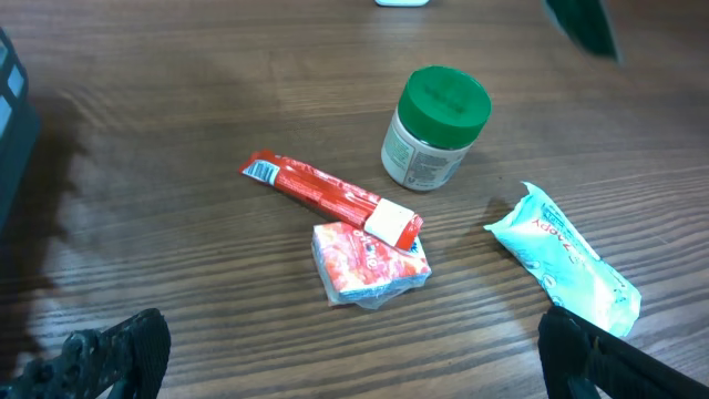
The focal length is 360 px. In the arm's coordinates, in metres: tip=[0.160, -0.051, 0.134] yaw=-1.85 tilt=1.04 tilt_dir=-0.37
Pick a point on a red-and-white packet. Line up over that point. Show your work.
Red-and-white packet: at (358, 206)
Going straight down, the gripper lands at: (312, 387)
Gap right in the image ≈ 0.022 m
Gap up in the image ≈ 0.112 m
Image right, in the arm's axes = (cos(yaw), sin(yaw)) = (cos(-1.85), sin(-1.85)) = (-0.276, -0.961)
Image up, in the arm's axes = (-sin(yaw), cos(yaw)) = (0.961, -0.276)
Move = gap right * image right + gap up * image up = 0.022 * (-0.276, -0.961) + 0.112 * (0.961, -0.276) = (0.102, -0.052) m
Goal = tip + move = (0.160, -0.051) + (0.102, -0.052) = (0.262, -0.103) m
Distance to move = sqrt(0.102^2 + (-0.052)^2) = 0.114 m
Lined up already (within 0.02 m)? 0.114 >= 0.02, so no
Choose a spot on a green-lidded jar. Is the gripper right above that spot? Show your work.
Green-lidded jar: at (441, 114)
Going straight down, the gripper lands at: (312, 387)
Gap right in the image ≈ 0.072 m
Gap up in the image ≈ 0.164 m
Image right, in the arm's axes = (cos(yaw), sin(yaw)) = (cos(-1.85), sin(-1.85)) = (-0.276, -0.961)
Image up, in the arm's axes = (-sin(yaw), cos(yaw)) = (0.961, -0.276)
Move = gap right * image right + gap up * image up = 0.072 * (-0.276, -0.961) + 0.164 * (0.961, -0.276) = (0.138, -0.114) m
Goal = tip + move = (0.160, -0.051) + (0.138, -0.114) = (0.298, -0.165) m
Distance to move = sqrt(0.138^2 + (-0.114)^2) = 0.179 m
Lined up (within 0.02 m)? 0.179 >= 0.02, so no
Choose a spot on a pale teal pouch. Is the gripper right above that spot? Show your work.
Pale teal pouch: at (535, 232)
Going straight down, the gripper lands at: (312, 387)
Gap right in the image ≈ 0.157 m
Gap up in the image ≈ 0.104 m
Image right, in the arm's axes = (cos(yaw), sin(yaw)) = (cos(-1.85), sin(-1.85)) = (-0.276, -0.961)
Image up, in the arm's axes = (-sin(yaw), cos(yaw)) = (0.961, -0.276)
Move = gap right * image right + gap up * image up = 0.157 * (-0.276, -0.961) + 0.104 * (0.961, -0.276) = (0.057, -0.180) m
Goal = tip + move = (0.160, -0.051) + (0.057, -0.180) = (0.217, -0.231) m
Distance to move = sqrt(0.057^2 + (-0.180)^2) = 0.189 m
Lined up (within 0.02 m)? 0.189 >= 0.02, so no
